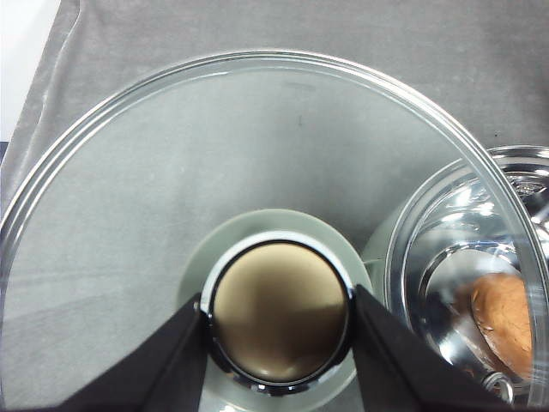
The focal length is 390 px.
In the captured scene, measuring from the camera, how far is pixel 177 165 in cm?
47.2

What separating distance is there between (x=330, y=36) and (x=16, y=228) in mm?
483

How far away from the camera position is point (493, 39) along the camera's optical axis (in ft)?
1.75

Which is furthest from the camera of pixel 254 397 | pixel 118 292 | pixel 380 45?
pixel 380 45

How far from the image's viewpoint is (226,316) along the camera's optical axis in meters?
0.11

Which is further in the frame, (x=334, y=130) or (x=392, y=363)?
(x=334, y=130)

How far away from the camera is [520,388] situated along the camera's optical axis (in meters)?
0.31

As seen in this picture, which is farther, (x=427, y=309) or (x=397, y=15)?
(x=397, y=15)

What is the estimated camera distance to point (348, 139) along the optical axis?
1.573 feet

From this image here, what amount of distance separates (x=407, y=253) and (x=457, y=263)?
107mm

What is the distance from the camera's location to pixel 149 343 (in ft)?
0.29

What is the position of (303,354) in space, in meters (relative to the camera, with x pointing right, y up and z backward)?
(0.005, -0.042, -0.109)

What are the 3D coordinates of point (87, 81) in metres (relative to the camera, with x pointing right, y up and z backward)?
(-0.263, 0.165, -0.520)

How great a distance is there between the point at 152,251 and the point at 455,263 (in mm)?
317

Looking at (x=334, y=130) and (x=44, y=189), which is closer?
(x=44, y=189)

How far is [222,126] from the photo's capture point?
0.49 metres

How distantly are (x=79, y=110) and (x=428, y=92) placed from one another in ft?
1.47

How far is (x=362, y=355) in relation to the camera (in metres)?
0.10

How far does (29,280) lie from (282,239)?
41.7cm

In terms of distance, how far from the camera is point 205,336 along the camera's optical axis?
104 mm

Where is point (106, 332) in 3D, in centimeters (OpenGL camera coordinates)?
(-18.3, -13.0, -40.0)

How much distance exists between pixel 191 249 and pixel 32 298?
0.17 meters

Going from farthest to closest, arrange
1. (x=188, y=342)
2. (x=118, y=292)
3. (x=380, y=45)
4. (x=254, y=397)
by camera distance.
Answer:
(x=380, y=45) → (x=118, y=292) → (x=254, y=397) → (x=188, y=342)
